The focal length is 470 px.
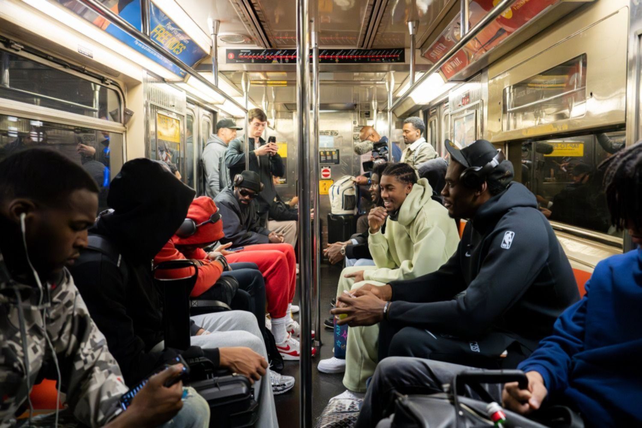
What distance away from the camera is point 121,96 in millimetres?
4340

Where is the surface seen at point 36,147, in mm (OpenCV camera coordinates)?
(-653, -153, 1087)

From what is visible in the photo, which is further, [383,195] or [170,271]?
[383,195]

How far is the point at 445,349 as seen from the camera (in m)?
1.78

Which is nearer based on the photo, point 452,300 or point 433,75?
point 452,300

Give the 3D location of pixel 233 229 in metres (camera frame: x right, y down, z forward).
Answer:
(-0.80, 0.14, 4.32)

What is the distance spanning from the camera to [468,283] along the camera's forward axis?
2133mm

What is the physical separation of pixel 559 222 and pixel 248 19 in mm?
3698

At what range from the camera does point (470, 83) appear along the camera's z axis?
507 cm

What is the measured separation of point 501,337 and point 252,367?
0.91m

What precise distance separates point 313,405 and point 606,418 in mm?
1811

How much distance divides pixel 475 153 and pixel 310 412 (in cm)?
122

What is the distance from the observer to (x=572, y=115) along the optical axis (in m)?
3.06

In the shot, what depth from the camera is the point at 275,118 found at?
8.11 m

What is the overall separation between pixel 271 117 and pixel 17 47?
5.26m

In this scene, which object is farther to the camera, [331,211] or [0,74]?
[331,211]

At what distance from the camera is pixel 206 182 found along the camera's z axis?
6629 mm

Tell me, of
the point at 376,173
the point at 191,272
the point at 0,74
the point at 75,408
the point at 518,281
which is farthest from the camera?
the point at 376,173

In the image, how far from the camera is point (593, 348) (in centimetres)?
130

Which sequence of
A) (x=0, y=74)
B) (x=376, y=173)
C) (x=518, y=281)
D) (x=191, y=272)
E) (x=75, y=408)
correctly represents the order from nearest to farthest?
(x=75, y=408) → (x=518, y=281) → (x=191, y=272) → (x=0, y=74) → (x=376, y=173)

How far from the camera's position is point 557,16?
3.20m

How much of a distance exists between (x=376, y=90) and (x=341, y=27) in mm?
2194

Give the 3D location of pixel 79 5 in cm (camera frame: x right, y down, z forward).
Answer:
(-156, -135, 306)
